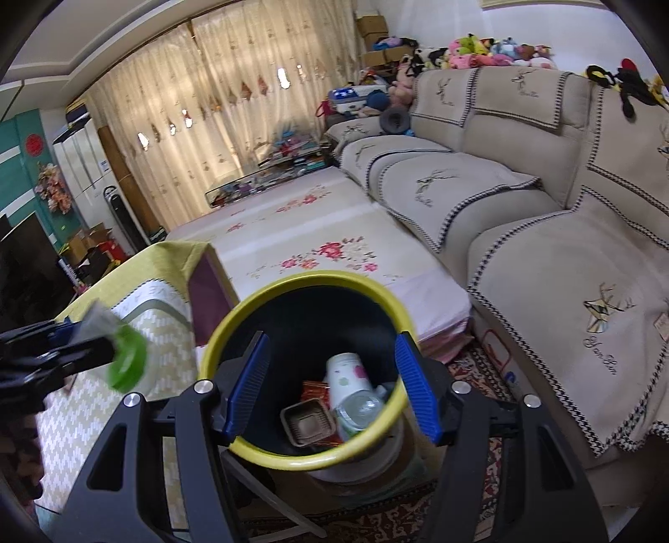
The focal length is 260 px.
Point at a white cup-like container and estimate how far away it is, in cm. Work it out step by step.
Location: (347, 376)
Endpoints: (328, 385), (364, 369)
Span in pixels = √((364 − 328)² + (385 − 369)²) = 39 px
Actual span ≈ 5.6 cm
Depth = focal length × actual span ÷ span in pixels = 260 × 5.6 ÷ 39 = 37.3 cm
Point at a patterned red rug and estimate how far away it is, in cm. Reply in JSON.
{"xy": [475, 366], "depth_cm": 77.6}
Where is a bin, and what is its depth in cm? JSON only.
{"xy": [314, 315], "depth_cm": 34.2}
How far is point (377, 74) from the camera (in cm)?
187.0
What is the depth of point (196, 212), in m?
2.568
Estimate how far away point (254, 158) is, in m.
2.503
